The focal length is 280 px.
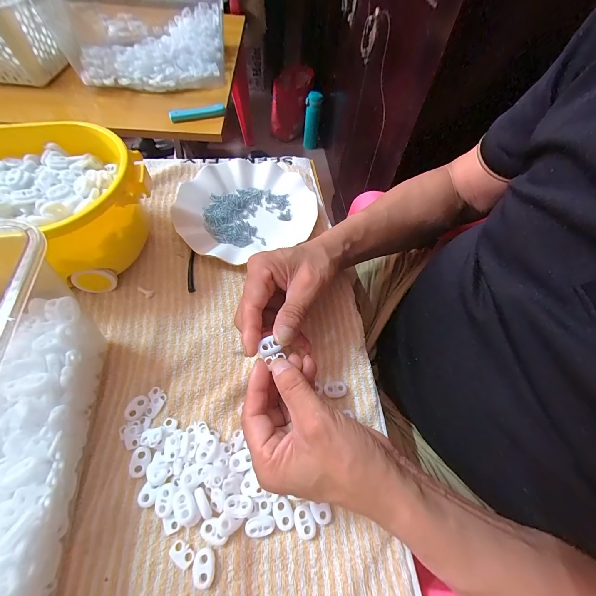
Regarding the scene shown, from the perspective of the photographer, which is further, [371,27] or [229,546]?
[371,27]

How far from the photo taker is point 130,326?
304mm

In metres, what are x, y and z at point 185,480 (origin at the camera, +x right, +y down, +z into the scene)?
(-0.090, 0.145, 0.227)

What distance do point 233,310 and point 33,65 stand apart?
61.9 cm

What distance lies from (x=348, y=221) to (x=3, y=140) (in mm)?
378

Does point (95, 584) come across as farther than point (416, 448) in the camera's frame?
No

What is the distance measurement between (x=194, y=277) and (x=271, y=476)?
0.232 m

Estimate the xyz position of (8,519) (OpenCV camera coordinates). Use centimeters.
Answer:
(-18.4, 14.1, 18.1)

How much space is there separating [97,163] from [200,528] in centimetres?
37.6

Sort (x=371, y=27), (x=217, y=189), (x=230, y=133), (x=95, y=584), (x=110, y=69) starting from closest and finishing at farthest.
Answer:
1. (x=95, y=584)
2. (x=217, y=189)
3. (x=110, y=69)
4. (x=371, y=27)
5. (x=230, y=133)

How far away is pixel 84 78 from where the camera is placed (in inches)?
20.27

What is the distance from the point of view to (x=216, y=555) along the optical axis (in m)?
0.215

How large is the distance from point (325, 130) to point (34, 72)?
1.112 metres

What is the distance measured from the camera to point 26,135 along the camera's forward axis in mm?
303

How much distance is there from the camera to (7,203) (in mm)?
269

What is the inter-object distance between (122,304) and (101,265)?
0.157 feet

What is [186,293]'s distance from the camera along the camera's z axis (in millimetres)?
327

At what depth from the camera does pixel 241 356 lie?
0.294m

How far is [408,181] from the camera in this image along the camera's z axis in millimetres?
368

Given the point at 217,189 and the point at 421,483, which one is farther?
the point at 217,189

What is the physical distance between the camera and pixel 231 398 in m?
0.269

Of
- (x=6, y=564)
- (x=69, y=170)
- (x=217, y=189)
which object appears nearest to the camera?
(x=6, y=564)

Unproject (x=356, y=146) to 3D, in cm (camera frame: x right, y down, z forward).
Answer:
(19.5, -50.4, 94.9)
